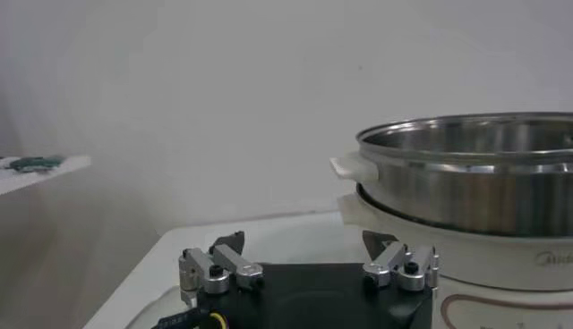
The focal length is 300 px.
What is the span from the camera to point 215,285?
0.158 metres

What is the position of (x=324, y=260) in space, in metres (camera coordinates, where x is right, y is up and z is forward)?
(0.062, -0.163, 0.514)

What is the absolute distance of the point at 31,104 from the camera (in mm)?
649

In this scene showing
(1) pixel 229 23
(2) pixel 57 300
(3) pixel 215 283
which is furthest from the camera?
(2) pixel 57 300

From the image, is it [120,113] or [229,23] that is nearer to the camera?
[229,23]

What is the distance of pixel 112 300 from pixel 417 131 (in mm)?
562

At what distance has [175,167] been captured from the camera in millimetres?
690

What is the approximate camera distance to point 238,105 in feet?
2.151

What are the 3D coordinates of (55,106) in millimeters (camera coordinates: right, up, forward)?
(-523, 135, 652)

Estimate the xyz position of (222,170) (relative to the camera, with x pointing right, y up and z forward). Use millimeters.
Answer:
(-157, -7, 693)

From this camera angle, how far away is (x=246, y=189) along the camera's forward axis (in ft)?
2.312

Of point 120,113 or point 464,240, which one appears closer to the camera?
point 464,240

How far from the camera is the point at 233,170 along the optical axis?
69.3 cm

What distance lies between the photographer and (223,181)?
700mm

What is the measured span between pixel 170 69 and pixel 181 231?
1.202ft

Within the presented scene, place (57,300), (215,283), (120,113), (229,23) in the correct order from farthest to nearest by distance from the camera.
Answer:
(57,300) > (120,113) > (229,23) > (215,283)

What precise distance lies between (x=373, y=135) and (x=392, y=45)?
294mm

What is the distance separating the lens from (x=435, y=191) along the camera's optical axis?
0.266 m

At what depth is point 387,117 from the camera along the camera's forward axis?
2.179ft

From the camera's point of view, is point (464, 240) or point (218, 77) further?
point (218, 77)

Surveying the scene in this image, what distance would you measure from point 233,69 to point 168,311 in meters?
0.475

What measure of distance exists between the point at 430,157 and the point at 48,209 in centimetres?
85.3

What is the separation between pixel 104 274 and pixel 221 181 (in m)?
0.410
